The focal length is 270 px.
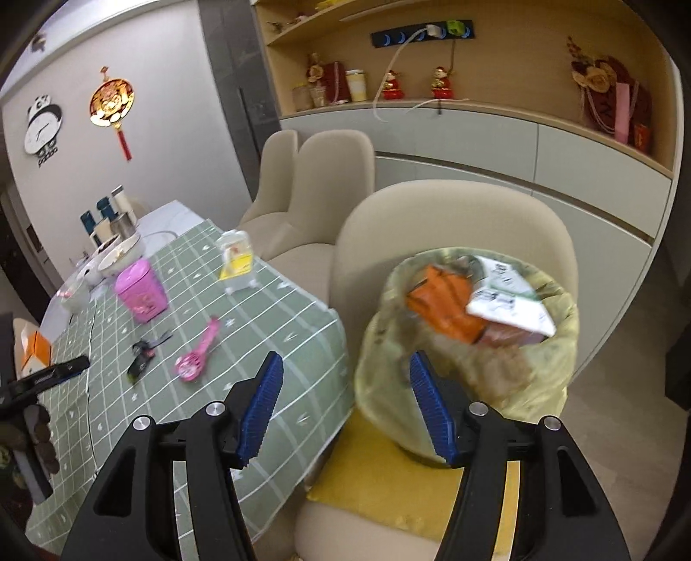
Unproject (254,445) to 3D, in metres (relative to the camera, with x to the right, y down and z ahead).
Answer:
(-0.029, 0.048, 0.070)

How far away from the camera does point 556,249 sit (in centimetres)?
28.3

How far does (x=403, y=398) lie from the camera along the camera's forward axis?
0.227m

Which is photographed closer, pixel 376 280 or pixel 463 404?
pixel 463 404

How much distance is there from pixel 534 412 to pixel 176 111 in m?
2.363

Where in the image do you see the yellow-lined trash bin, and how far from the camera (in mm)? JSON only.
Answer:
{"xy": [467, 354], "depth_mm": 178}

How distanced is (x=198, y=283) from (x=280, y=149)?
1001 millimetres

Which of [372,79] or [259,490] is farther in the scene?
[372,79]

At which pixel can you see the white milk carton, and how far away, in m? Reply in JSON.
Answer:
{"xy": [510, 298], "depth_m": 0.198}

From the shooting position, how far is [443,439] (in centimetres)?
6.8

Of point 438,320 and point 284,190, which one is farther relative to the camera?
point 284,190

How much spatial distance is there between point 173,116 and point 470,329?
226.0cm

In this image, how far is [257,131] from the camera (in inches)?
57.66

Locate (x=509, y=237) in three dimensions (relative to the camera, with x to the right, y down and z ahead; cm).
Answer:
(22.5, -7.3, 31.4)

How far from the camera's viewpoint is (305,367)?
0.290 m

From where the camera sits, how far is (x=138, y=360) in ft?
1.005

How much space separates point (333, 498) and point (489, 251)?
0.484 m

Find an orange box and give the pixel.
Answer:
[33, 350]

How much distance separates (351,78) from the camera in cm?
98.7

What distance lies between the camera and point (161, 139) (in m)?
1.395

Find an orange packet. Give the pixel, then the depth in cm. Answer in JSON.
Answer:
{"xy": [449, 302], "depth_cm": 26.6}
